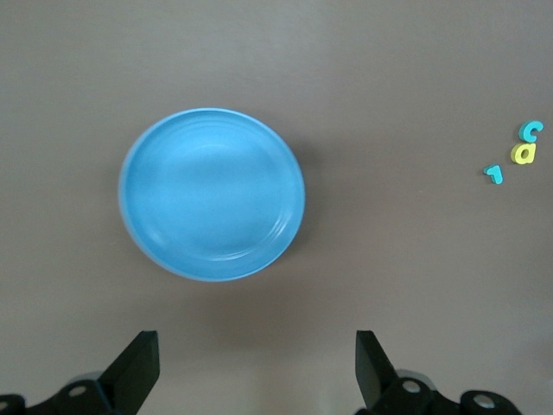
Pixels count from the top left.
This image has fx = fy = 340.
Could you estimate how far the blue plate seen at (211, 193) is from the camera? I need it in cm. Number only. 37.9
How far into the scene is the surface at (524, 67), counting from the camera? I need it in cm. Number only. 37.5
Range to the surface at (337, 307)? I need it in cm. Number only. 45.4
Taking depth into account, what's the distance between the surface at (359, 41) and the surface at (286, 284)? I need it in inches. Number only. 11.7
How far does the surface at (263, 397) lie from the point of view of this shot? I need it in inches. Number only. 19.4
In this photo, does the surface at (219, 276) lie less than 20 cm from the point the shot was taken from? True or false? false
